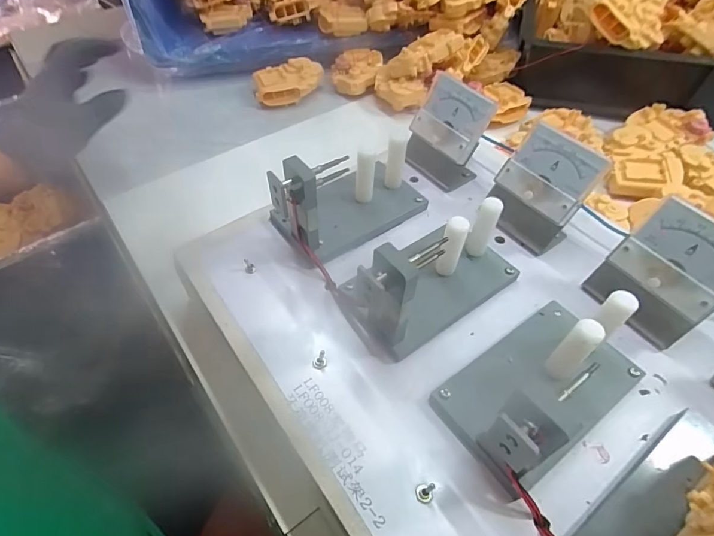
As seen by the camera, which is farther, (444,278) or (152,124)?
(152,124)

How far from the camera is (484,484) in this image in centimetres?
24.3

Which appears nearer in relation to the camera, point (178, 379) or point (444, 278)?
point (444, 278)

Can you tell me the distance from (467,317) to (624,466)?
12.2 centimetres

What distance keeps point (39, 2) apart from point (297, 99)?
0.940 m

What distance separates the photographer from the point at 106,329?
0.565 m

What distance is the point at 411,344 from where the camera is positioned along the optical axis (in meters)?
0.291

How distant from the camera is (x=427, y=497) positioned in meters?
0.235

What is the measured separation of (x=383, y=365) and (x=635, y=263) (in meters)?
0.183

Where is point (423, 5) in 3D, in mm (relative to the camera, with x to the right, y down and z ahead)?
(89, -361, 584)

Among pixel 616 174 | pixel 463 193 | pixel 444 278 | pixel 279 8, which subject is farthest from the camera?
pixel 279 8

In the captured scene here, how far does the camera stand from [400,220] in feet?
1.198

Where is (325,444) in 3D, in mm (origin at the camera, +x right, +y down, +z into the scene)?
(-19, 104, 251)

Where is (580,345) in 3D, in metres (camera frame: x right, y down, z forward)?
(0.121, 0.042, 0.239)

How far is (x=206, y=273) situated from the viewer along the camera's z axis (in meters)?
0.322

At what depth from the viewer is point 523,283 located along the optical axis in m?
0.333

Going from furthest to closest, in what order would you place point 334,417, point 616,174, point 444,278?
point 616,174 > point 444,278 > point 334,417

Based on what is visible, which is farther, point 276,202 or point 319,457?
point 276,202

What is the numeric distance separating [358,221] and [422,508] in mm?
215

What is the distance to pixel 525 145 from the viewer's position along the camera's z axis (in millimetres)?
338

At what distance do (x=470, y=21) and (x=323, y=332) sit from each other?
1.784 feet

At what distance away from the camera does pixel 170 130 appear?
0.568m

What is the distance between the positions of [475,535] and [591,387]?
117 mm
